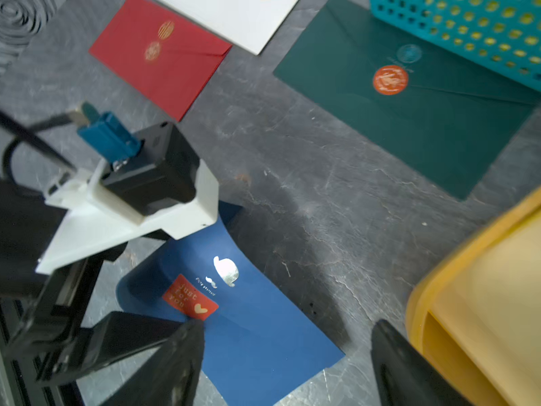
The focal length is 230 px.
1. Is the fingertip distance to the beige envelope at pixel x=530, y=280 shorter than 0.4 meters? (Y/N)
Y
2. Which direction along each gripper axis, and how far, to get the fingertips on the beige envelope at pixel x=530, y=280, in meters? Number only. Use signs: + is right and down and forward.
(0.174, 0.032, 0.061)
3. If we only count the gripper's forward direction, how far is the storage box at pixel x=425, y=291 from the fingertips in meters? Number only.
0.030
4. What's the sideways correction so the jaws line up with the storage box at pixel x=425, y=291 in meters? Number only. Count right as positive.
0.076
